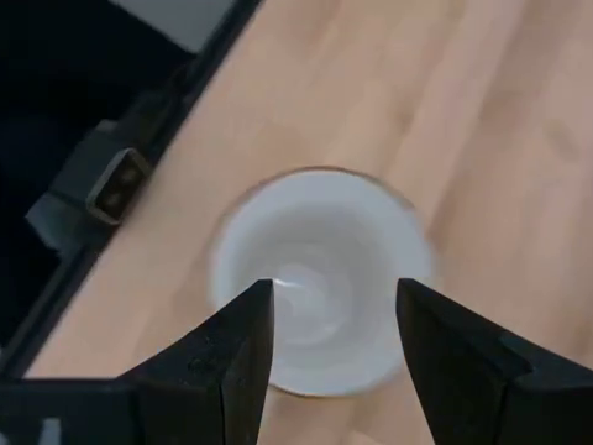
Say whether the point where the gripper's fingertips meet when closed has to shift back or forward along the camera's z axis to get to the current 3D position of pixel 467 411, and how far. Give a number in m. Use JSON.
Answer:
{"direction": "back", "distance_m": 0.039}

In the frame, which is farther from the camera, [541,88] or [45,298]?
[541,88]

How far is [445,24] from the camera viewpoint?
33.8 centimetres

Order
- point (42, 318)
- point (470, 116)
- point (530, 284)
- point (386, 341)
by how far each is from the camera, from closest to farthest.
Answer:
point (386, 341)
point (42, 318)
point (530, 284)
point (470, 116)

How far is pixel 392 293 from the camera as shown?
0.525 ft

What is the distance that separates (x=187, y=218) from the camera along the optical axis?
27.9cm

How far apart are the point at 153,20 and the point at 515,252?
325 millimetres

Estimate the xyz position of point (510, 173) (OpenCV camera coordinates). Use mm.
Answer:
(168, -38, 310)

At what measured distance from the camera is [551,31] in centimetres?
34.6

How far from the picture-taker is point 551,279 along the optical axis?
293 millimetres

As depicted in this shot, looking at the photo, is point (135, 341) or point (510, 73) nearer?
point (135, 341)

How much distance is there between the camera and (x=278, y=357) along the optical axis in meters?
0.149

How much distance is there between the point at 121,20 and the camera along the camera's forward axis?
305mm

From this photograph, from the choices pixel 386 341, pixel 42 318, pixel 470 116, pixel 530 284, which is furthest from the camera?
pixel 470 116

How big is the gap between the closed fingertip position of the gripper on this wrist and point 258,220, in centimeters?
6.2

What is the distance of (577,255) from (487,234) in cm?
7.3

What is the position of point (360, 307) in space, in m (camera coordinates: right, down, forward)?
(0.025, 0.033, 0.158)

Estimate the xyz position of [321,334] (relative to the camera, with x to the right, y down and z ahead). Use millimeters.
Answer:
(10, 43, 153)

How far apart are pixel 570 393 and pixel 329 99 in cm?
28.8

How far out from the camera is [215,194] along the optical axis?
284mm

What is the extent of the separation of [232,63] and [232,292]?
0.715 ft

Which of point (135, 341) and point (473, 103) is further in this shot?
point (473, 103)

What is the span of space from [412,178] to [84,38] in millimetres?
265

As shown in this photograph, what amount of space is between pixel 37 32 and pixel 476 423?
365 mm

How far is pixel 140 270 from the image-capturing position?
0.876ft

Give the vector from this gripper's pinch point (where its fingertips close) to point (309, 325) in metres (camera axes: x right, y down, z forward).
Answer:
(-0.007, 0.020, 0.045)

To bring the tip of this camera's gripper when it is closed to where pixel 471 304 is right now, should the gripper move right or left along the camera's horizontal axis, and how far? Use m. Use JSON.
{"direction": "right", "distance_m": 0.113}
